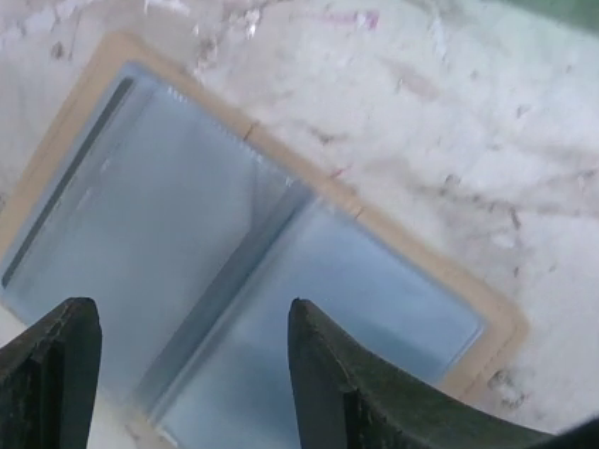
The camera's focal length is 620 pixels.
> Depth of the point at [327, 149] from the viewer?
19.3 cm
> Camera distance of the point at [33, 27]?
20.4 cm
> I need to know: is the point at [288, 70] over 30 cm from the camera? (yes/no)
no
> Guess how far the point at [162, 34] is from the lens.
19.8 cm
> Let me know the depth of the point at [155, 393].
20.0 cm
> Estimate depth: the point at [535, 329].
18.8 cm
> Tell me the distance between the camera and the point at [448, 122].
18.8 cm
